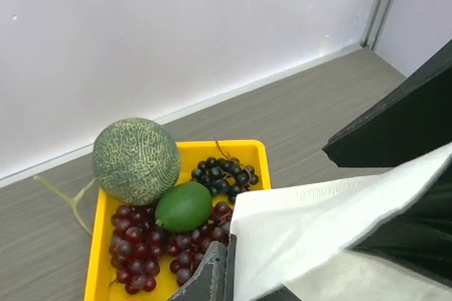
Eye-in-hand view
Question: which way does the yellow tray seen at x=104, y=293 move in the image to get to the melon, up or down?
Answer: up

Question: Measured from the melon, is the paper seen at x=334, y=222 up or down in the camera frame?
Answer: down

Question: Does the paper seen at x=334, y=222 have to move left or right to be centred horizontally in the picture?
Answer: left

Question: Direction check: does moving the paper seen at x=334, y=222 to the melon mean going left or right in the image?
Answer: left

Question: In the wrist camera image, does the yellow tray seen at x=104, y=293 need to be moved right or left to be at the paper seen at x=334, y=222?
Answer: right

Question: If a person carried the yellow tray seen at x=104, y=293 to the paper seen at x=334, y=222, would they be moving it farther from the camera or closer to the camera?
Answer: closer

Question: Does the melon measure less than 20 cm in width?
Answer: yes

